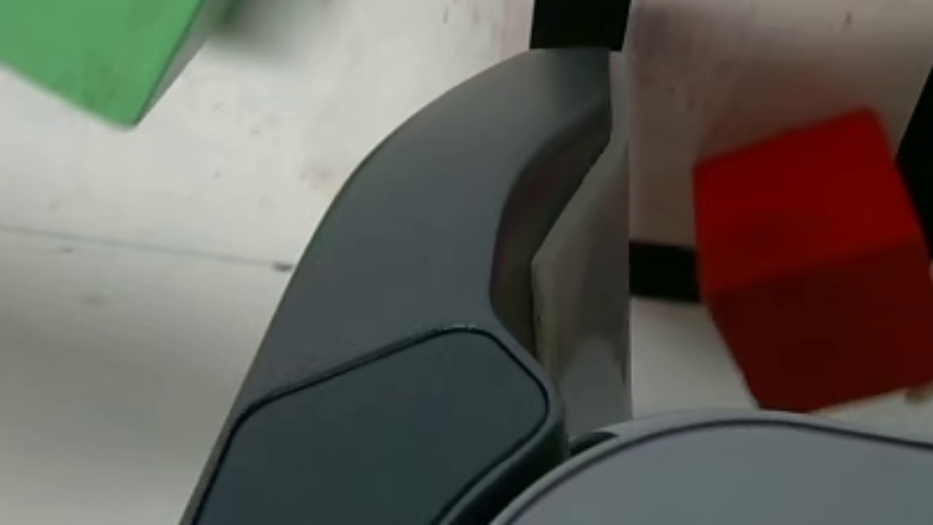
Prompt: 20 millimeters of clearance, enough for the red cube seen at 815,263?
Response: no

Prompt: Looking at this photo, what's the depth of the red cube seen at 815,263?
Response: 16 centimeters or so.

